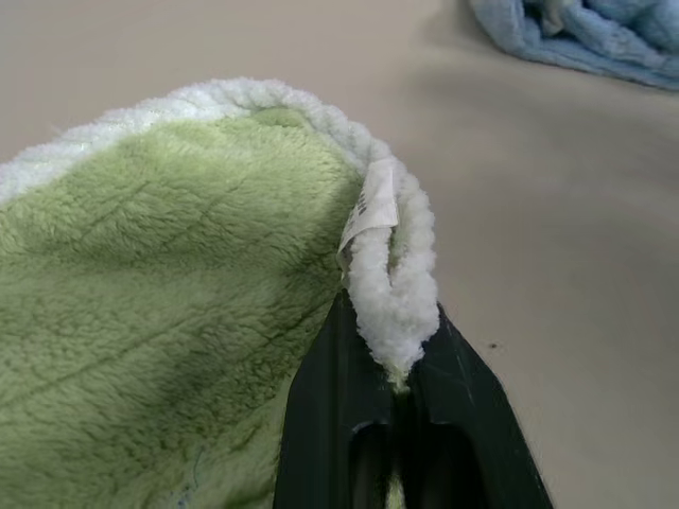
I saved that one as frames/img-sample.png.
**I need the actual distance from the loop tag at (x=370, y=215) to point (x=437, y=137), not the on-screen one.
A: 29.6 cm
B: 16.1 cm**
B: 16.1 cm

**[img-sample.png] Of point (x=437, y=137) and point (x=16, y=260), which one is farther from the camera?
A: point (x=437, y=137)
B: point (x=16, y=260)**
A: point (x=437, y=137)

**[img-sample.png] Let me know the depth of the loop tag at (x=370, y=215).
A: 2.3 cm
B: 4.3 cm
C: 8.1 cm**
C: 8.1 cm

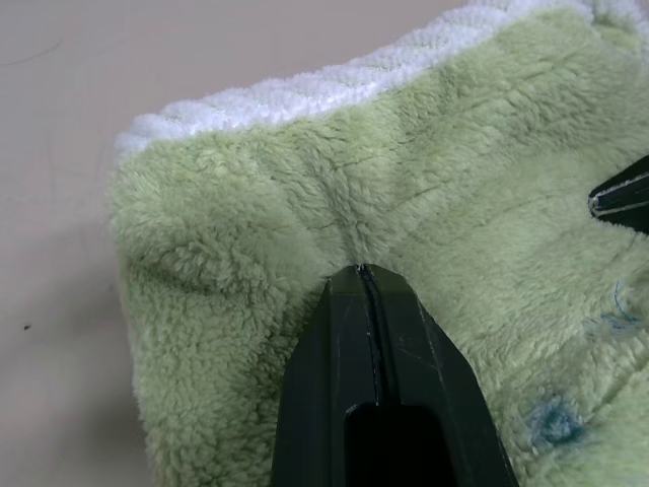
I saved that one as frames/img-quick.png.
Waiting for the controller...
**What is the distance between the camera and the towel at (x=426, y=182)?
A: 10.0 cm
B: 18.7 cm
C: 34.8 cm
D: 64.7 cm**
A: 10.0 cm

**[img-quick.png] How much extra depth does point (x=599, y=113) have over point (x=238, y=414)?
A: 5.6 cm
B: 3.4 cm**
B: 3.4 cm

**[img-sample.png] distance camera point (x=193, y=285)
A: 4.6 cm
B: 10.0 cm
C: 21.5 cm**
B: 10.0 cm

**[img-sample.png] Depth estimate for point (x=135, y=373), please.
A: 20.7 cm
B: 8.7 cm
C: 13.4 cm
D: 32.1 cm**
B: 8.7 cm

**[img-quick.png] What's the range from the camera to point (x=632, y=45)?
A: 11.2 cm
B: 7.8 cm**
A: 11.2 cm

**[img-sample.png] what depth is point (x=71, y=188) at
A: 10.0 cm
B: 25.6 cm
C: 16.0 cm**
A: 10.0 cm

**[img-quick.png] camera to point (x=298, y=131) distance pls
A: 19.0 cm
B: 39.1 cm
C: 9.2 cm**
C: 9.2 cm

